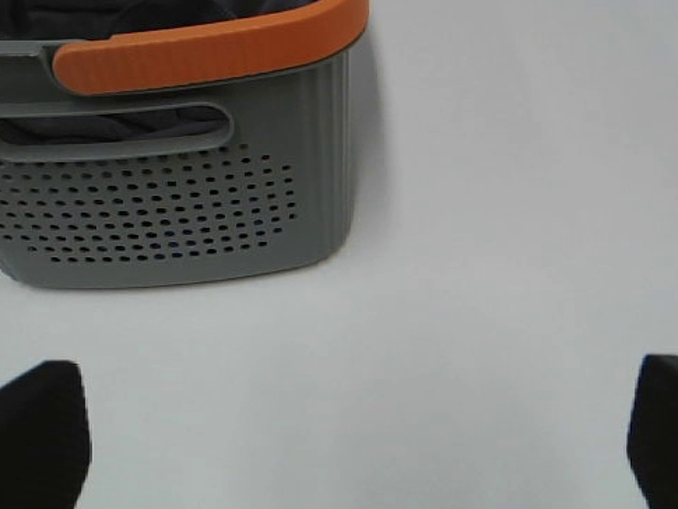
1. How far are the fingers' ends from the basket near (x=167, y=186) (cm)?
~27.3cm
